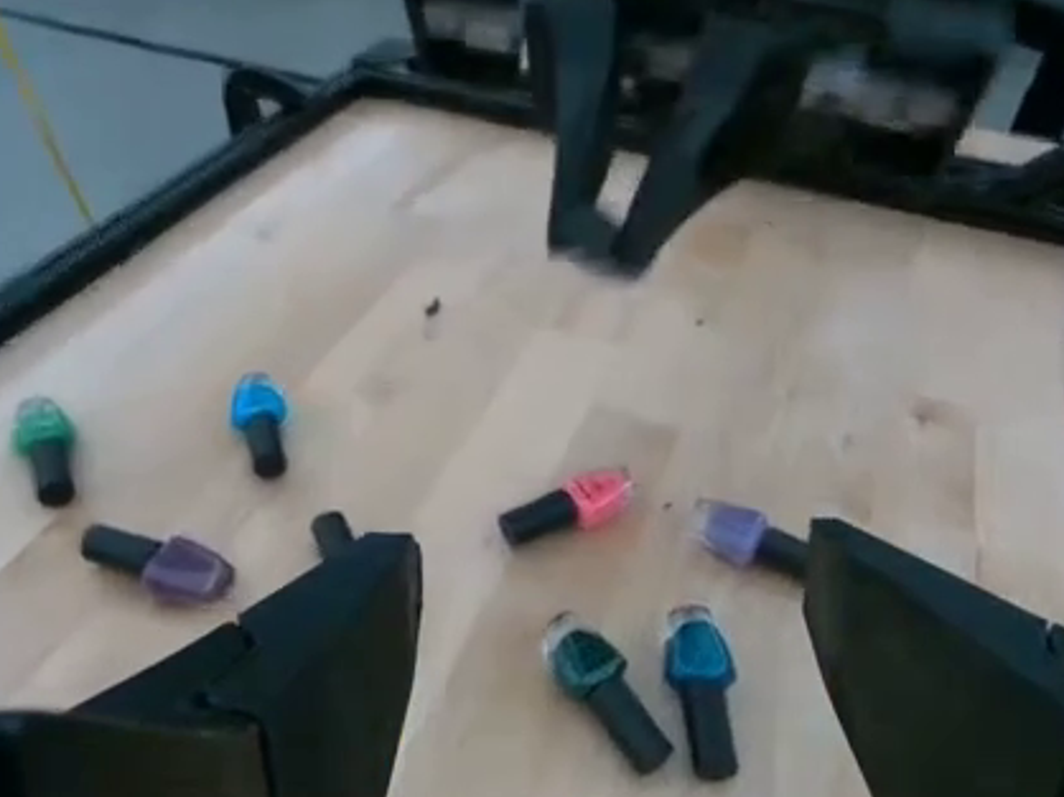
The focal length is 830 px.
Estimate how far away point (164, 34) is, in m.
3.070
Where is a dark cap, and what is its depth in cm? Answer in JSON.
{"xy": [115, 548], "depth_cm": 32.3}
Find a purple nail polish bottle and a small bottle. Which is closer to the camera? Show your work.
Purple nail polish bottle: at (184, 574), depth ≈ 31.6 cm
Small bottle: at (591, 497), depth ≈ 35.3 cm
Compare the depths: 31.6 < 35.3
Closer: purple nail polish bottle
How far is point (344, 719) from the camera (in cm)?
7.5
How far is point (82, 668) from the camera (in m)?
0.300
